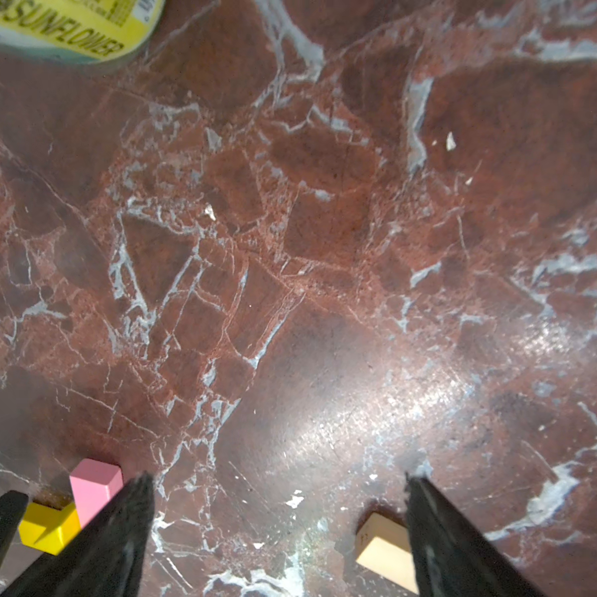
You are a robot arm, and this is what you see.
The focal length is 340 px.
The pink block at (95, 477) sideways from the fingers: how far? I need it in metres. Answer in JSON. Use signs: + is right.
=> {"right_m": -0.125}
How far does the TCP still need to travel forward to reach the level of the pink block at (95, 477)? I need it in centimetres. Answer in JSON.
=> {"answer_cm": 8.9}
